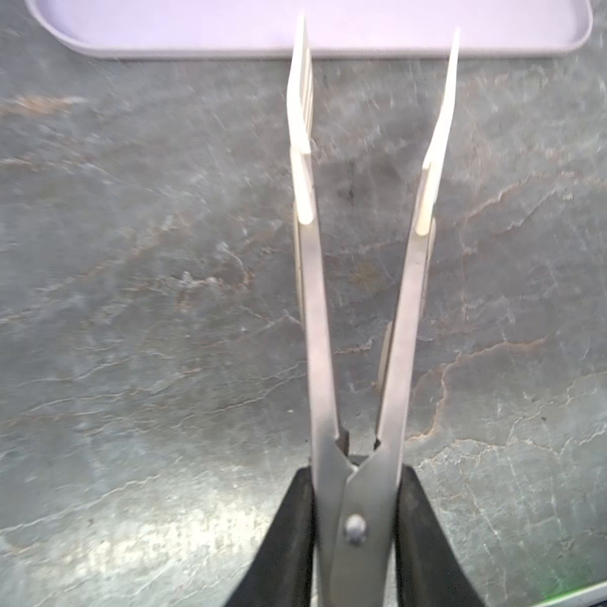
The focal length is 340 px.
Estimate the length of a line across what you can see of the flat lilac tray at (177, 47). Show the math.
True span ≈ 37.2 cm
Opposite edges: (46, 29), (591, 29)
Apparent span = 591 - 46 = 545 px
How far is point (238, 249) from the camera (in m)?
0.199
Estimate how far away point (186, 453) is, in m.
0.178
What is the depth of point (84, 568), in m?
0.162
